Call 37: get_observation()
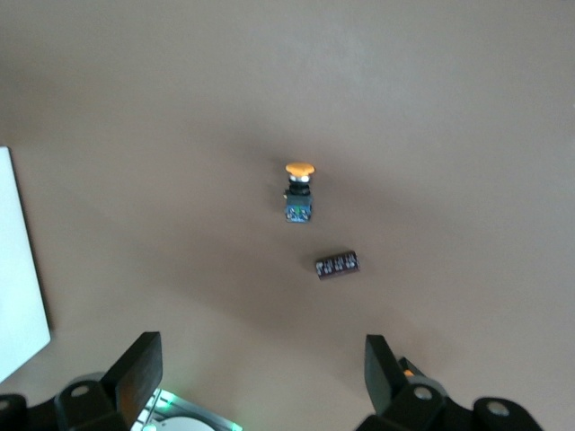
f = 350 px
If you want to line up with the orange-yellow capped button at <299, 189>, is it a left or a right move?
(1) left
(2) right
2
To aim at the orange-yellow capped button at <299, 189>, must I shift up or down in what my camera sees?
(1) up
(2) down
1
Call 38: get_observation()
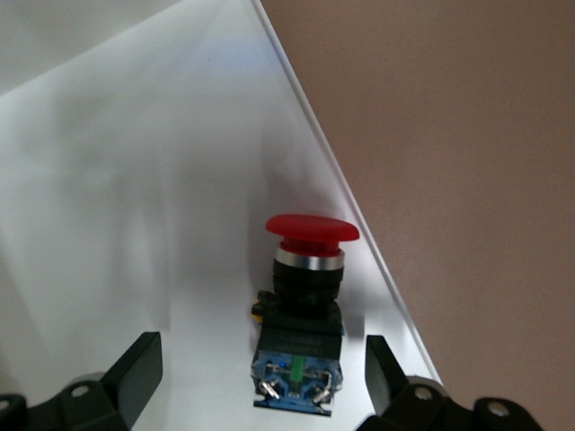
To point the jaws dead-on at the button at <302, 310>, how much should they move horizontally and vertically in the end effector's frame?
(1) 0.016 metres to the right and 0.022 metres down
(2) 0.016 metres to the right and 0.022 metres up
2
